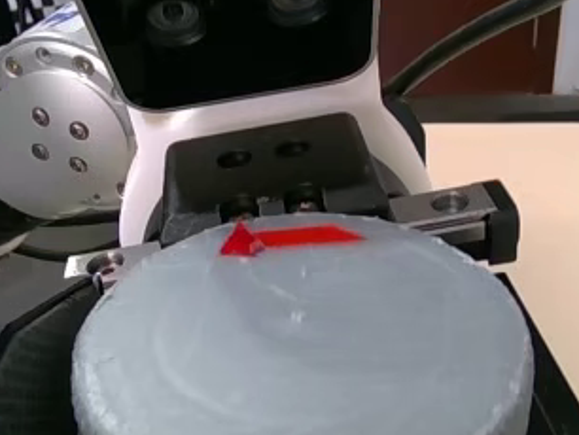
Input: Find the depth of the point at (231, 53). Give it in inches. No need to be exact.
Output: 4 inches
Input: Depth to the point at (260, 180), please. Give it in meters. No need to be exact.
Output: 0.12 meters
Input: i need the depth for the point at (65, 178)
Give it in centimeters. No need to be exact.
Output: 23 centimeters
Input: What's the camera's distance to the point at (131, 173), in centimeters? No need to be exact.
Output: 14 centimeters
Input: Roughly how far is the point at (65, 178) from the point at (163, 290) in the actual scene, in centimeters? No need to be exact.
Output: 16 centimeters
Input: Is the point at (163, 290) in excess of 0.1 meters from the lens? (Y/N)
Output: N
